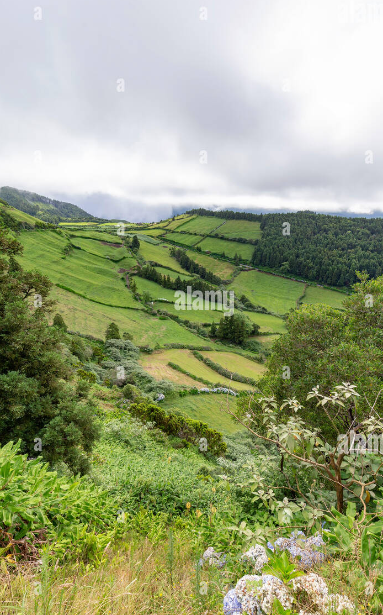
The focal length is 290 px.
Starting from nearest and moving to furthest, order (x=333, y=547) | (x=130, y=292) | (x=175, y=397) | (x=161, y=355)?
(x=333, y=547)
(x=175, y=397)
(x=161, y=355)
(x=130, y=292)

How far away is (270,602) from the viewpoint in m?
2.09

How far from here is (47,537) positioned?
125 inches

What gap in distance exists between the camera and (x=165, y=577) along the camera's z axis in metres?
3.12

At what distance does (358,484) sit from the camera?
10.6 feet

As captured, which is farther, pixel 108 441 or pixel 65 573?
pixel 108 441

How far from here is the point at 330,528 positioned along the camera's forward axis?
3.26 m

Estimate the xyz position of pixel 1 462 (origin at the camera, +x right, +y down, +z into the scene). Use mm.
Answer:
(-2279, 1889, 3473)

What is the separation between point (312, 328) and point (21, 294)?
424 inches

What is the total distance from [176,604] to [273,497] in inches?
115

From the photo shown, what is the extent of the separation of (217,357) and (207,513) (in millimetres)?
50692

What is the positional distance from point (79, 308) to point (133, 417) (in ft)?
138

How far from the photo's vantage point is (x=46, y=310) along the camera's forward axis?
1272 cm

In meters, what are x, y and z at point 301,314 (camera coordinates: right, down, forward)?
(4.80, 0.39, 12.42)

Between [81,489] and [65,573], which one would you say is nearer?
[65,573]

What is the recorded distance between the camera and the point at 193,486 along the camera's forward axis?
311 inches

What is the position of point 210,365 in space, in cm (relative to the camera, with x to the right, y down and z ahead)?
(360, 1102, 5275)

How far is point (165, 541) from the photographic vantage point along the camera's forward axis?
4523mm

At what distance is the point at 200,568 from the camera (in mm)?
3160

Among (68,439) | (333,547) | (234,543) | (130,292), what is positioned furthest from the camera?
(130,292)

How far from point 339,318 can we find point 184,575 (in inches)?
423

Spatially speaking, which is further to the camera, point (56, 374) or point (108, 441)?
point (108, 441)

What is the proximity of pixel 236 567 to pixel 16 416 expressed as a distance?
628 centimetres
